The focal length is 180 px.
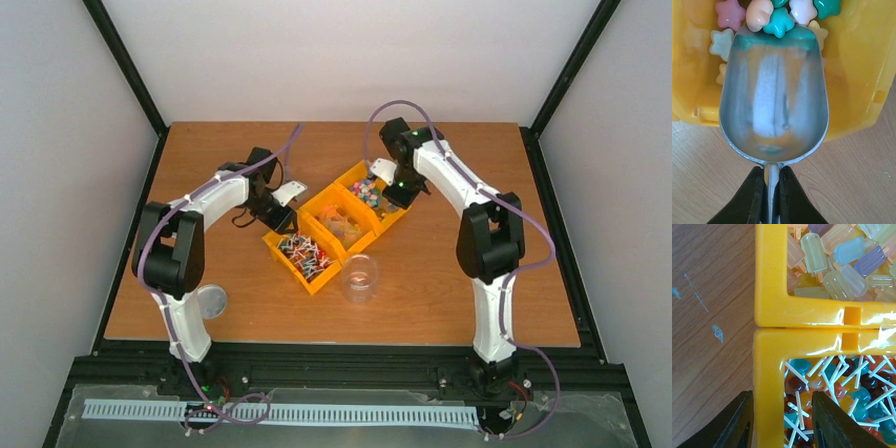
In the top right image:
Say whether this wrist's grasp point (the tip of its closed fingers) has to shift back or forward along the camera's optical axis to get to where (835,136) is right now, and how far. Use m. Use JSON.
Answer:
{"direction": "forward", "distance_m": 0.021}

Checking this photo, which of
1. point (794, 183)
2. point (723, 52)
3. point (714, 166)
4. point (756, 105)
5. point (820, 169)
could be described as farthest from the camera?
point (820, 169)

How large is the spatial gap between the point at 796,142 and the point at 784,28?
70 millimetres

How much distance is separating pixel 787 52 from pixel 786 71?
13 millimetres

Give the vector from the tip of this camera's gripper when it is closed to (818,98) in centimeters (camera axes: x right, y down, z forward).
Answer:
(2.5, -4.1, 0.6)

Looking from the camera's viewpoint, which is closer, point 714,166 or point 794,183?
point 794,183

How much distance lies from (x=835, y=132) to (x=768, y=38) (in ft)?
0.236

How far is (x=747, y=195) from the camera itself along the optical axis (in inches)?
2.49

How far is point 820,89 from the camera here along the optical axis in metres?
0.103

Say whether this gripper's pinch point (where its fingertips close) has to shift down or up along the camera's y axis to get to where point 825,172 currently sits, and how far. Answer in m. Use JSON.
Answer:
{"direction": "down", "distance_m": 0.037}

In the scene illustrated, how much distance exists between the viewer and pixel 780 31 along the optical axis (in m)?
0.112

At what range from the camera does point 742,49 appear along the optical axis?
0.354 ft

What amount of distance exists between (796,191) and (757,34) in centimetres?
9.3

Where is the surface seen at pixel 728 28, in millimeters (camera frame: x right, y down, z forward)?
(-37, -55, 118)

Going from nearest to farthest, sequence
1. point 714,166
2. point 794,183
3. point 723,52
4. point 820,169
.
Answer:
point 794,183, point 723,52, point 714,166, point 820,169

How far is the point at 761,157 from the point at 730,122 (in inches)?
0.95

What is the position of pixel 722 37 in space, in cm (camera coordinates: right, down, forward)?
(-4.0, -4.8, 11.5)

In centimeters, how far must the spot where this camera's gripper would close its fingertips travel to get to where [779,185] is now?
2.2

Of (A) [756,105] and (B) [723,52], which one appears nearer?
(A) [756,105]

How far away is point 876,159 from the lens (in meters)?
0.219

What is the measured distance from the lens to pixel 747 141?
0.294 ft

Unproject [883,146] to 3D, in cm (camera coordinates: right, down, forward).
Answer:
(11.2, 3.9, 21.4)

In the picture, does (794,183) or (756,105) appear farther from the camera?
(756,105)

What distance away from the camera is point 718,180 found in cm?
19.9

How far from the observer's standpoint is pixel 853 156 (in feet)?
0.698

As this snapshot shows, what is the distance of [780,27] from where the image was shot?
0.112 meters

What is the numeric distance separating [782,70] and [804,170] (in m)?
0.140
